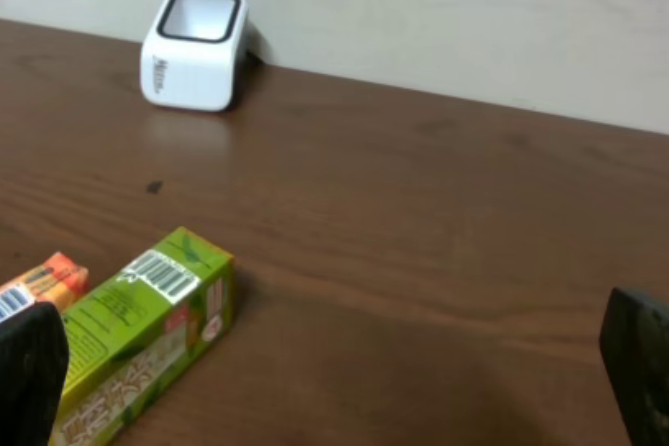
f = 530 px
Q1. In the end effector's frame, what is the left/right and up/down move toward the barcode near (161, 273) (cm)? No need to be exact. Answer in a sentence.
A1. In the end effector's frame, pointing the fingers straight at the barcode near (161, 273) calls for a shift of 8cm left and 9cm down.

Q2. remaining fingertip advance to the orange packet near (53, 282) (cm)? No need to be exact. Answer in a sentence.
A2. Measured along the approach axis, the fingertips are short of the orange packet by 12cm.

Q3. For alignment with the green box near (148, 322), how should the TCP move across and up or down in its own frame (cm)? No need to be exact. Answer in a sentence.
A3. The in-plane displacement from the gripper axis to the green box near (148, 322) amounts to 8cm left and 9cm down.

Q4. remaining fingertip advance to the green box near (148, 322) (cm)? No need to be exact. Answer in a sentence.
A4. Measured along the approach axis, the fingertips are short of the green box by 10cm.

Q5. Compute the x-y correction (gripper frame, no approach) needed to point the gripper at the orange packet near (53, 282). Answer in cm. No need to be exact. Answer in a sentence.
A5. The alignment correction needed for the orange packet near (53, 282) in the gripper frame is 12cm left and 8cm down.

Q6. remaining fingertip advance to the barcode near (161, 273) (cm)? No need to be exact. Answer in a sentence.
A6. Measured along the approach axis, the fingertips are short of the barcode near (161, 273) by 13cm.

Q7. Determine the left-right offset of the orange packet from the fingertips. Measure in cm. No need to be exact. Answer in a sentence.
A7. The lateral shift required before the jaws line up with the orange packet is 12cm left.

